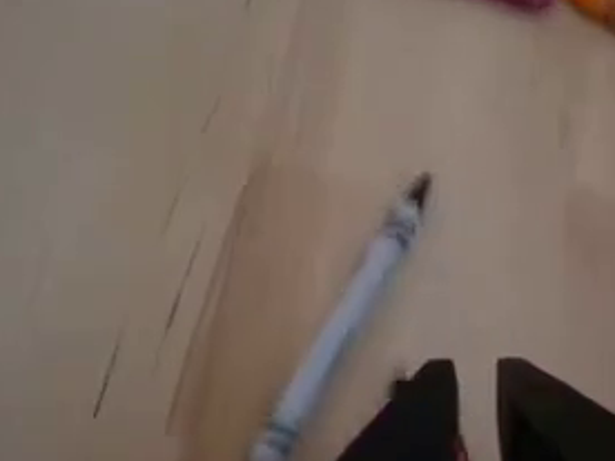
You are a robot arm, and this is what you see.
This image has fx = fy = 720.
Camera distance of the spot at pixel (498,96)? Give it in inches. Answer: 8.4
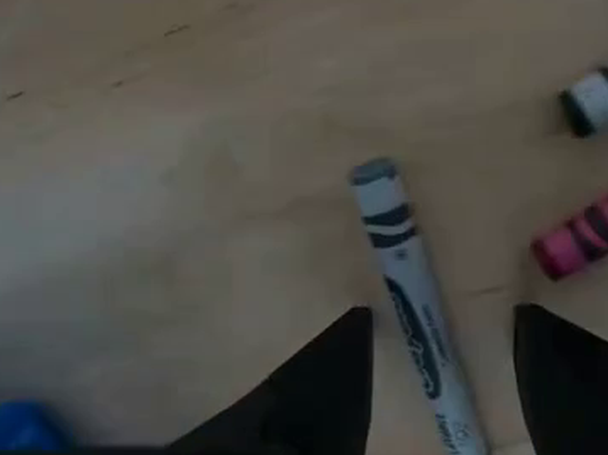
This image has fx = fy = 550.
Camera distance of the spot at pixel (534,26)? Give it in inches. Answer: 3.2
